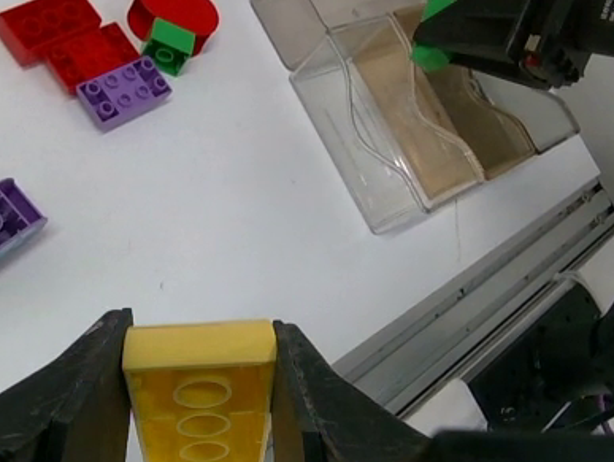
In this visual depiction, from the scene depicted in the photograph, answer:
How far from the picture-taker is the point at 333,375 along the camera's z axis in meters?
0.105

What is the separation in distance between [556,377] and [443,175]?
0.197 meters

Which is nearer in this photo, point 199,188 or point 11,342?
point 11,342

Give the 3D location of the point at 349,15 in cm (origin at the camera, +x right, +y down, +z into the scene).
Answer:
(3.8, -20.2, 60.3)

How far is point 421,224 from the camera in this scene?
1.861 feet

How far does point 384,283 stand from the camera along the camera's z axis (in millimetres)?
521

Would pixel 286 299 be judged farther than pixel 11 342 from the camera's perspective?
Yes

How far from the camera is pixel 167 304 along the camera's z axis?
16.09 inches

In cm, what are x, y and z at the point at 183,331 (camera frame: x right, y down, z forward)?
(-2.6, 2.1, 12.7)

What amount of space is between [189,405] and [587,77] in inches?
29.73

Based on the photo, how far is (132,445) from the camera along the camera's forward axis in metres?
0.365

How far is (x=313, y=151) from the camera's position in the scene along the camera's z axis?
0.524m

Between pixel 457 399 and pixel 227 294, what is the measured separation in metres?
0.213

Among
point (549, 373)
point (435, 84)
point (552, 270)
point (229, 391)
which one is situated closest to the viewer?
point (229, 391)

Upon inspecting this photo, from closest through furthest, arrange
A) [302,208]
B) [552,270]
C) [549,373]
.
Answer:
[302,208] → [549,373] → [552,270]

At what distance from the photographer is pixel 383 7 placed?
0.634 m

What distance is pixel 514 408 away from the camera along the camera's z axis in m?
0.543

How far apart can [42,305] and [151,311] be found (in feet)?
0.232

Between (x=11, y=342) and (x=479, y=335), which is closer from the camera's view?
(x=11, y=342)

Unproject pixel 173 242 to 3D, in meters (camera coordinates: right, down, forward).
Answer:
(-0.093, 0.008, 0.426)

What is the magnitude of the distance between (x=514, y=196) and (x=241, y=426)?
562 mm

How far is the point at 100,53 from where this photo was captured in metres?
0.421

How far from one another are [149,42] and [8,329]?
0.734 feet
